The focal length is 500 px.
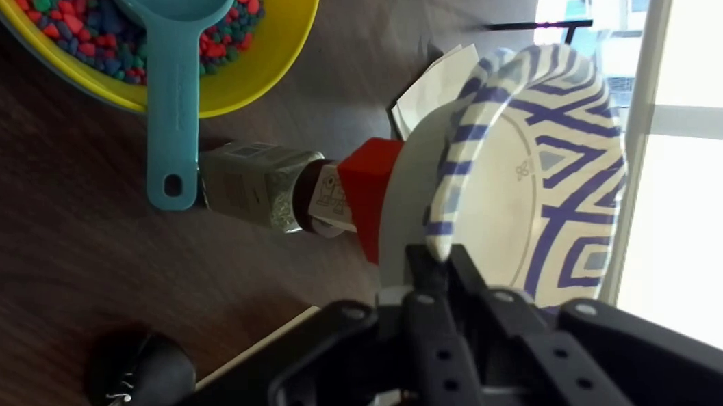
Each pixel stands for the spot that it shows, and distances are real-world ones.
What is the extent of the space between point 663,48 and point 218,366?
0.913 m

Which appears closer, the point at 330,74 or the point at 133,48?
the point at 133,48

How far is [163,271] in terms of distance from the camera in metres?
0.328

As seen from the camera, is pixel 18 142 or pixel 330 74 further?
pixel 330 74

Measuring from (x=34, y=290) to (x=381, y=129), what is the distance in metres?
0.313

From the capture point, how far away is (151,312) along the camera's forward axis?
327 mm

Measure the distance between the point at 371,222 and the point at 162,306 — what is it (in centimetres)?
17.6

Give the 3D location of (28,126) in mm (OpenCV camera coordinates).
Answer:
(-169, -39, 253)

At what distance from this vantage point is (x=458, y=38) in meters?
0.560

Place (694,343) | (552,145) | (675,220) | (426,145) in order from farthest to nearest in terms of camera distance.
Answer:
(675,220) → (552,145) → (426,145) → (694,343)

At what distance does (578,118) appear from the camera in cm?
22.3

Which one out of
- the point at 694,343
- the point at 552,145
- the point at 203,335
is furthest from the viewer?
the point at 203,335

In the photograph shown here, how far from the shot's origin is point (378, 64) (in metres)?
0.460

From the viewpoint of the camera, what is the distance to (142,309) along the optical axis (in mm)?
321

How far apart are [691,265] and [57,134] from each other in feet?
3.233

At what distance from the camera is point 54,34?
0.684 ft

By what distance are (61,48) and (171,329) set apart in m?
0.200

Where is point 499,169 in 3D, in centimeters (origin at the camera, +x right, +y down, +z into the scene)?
(6.1, -1.5, 22.4)

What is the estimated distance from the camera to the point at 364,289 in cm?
50.9

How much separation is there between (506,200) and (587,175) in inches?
1.67

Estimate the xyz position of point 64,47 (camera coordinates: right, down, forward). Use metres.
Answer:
(-0.126, -0.066, 0.212)

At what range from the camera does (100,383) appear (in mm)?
281

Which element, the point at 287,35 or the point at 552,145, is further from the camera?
the point at 287,35
